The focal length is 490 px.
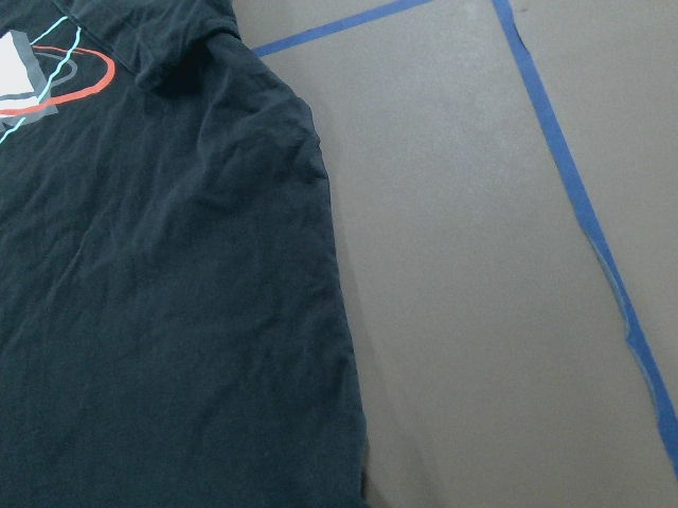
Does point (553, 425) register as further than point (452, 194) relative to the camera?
No

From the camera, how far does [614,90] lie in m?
0.286

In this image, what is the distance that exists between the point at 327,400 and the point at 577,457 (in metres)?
0.122

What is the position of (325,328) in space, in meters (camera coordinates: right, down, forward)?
(-0.008, 0.042, 0.271)

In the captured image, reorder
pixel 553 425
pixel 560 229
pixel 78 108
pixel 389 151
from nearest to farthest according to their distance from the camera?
pixel 553 425
pixel 560 229
pixel 389 151
pixel 78 108

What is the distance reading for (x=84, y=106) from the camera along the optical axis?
0.385 m

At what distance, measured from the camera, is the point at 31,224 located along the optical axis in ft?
1.159

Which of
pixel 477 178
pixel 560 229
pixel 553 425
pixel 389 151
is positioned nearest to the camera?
pixel 553 425

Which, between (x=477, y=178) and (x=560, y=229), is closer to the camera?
(x=560, y=229)

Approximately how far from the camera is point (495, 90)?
0.304 m

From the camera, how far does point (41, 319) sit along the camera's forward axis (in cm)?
32.3

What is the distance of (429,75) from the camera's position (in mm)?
320

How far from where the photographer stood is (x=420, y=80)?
32.0 centimetres

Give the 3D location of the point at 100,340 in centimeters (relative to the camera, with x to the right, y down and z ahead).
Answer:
(-15.1, 5.5, 30.7)

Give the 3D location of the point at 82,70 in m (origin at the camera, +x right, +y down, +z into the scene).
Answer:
(-0.211, -0.149, 0.400)

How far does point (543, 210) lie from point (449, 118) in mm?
82

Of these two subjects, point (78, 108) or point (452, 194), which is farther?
point (78, 108)

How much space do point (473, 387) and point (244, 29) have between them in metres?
0.307

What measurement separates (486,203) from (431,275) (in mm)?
53

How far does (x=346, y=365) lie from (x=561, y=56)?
0.750 feet

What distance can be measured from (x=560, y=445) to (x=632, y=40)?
239 millimetres

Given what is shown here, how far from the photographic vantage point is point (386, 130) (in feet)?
1.029

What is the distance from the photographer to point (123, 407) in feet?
0.944
